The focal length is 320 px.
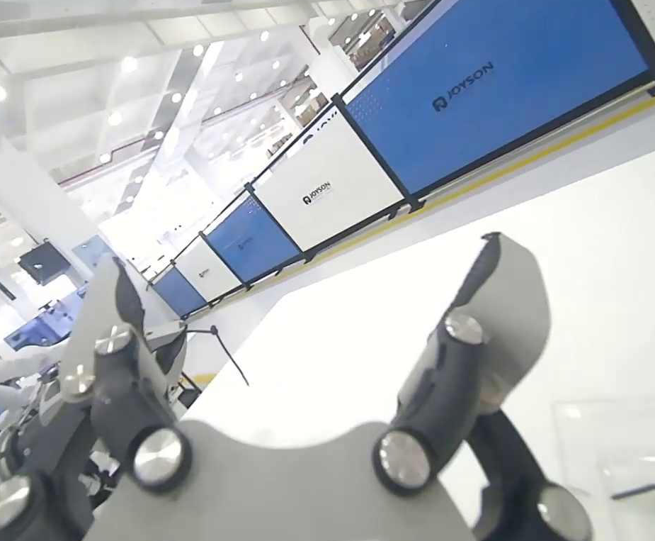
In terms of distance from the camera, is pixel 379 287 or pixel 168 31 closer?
pixel 379 287

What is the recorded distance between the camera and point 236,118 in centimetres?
504.6

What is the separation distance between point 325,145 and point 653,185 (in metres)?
2.178

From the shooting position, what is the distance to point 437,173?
6.594 ft

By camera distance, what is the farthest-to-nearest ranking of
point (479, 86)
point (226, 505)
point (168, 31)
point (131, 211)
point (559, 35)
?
point (131, 211) > point (168, 31) > point (479, 86) > point (559, 35) > point (226, 505)

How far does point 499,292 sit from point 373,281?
1.648 feet

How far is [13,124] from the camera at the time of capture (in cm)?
319.8

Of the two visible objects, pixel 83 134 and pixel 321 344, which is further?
pixel 83 134

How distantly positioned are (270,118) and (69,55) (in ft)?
9.985

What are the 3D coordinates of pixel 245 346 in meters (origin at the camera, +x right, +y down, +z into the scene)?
(-0.187, 0.164, 0.721)

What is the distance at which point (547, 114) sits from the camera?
1527 mm

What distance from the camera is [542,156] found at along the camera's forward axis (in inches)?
62.55

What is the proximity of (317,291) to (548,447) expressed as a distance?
1.702 ft

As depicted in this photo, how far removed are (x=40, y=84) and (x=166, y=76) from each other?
1.509 meters

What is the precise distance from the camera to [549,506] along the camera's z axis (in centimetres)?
7.5

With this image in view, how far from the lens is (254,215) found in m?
3.077

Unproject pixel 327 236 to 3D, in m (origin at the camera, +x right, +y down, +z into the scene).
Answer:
(-0.013, -0.329, 2.876)

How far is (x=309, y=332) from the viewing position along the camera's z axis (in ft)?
1.911

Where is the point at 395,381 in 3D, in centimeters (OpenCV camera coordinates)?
(7.1, 11.6, 35.9)

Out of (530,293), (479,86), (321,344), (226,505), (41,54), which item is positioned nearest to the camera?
(226,505)

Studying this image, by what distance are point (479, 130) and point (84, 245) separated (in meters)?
4.122

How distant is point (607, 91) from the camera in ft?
4.509

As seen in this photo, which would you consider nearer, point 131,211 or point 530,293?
point 530,293
